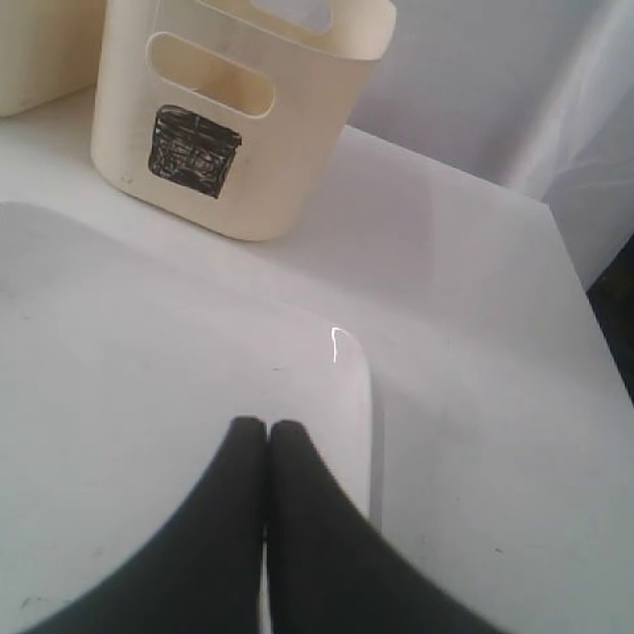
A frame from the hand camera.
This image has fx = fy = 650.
Query: Please report the distance between the fingertips and the plate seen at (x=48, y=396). (in cm)
Result: 22.3 centimeters
Query: Advance the TCP 10 centimeters along its approach direction: would it remain short of the square bin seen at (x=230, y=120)?
Result: Yep
Query: What would it take, sideways and vertically, for the arm to point at the square bin? (in cm)
Result: 2.0 centimeters left, 3.0 centimeters up
